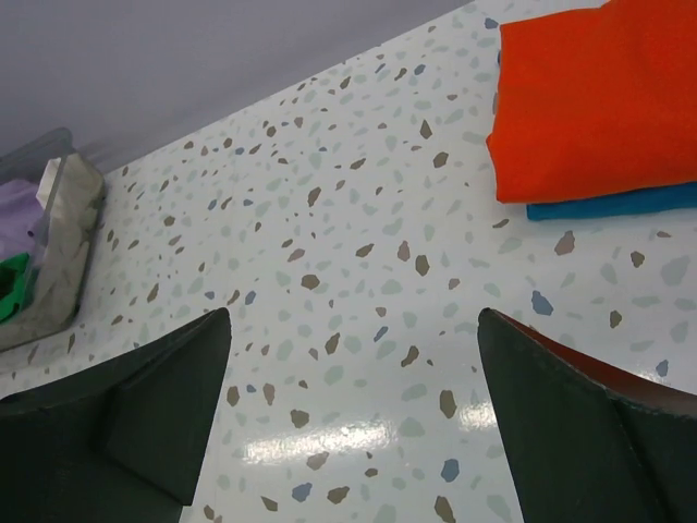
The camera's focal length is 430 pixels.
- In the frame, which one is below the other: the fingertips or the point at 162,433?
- the point at 162,433
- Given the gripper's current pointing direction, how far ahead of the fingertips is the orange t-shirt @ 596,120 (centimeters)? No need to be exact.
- 17 cm
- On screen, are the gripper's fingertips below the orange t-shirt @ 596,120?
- yes
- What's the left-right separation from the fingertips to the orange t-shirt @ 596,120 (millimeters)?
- 159 mm to the right
